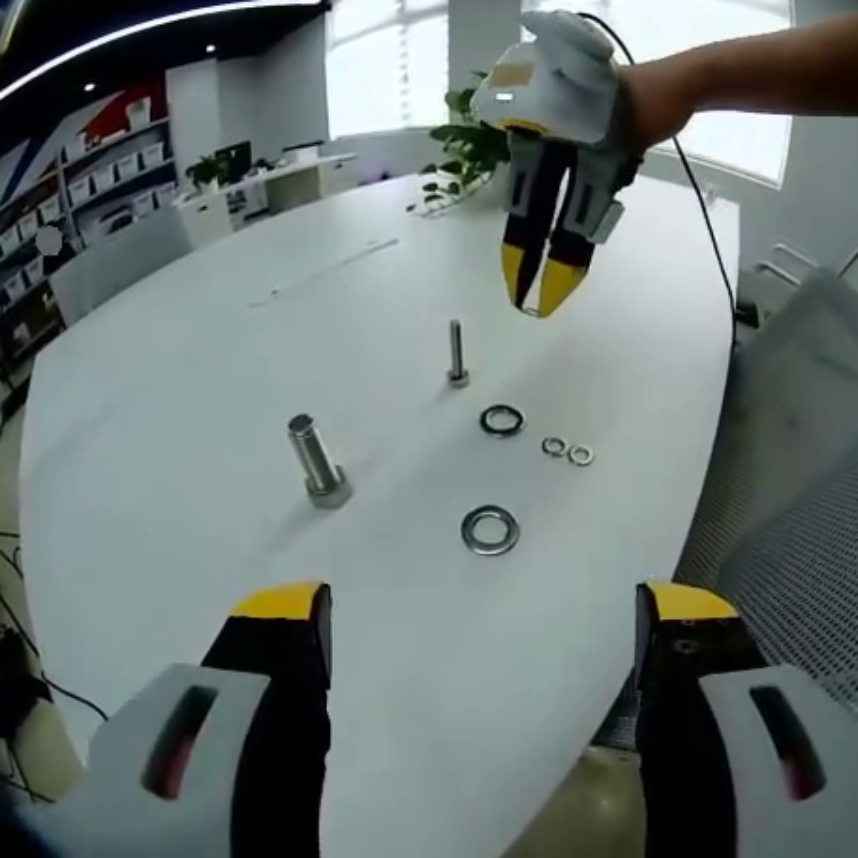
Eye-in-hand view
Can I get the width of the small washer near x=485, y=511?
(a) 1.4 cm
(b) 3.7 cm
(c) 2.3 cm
(b) 3.7 cm

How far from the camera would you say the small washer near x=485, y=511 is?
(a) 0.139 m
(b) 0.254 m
(b) 0.254 m

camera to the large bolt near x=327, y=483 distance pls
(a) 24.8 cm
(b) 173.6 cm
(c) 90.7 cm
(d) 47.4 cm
(a) 24.8 cm

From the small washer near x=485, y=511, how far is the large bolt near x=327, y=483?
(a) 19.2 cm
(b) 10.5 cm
(b) 10.5 cm

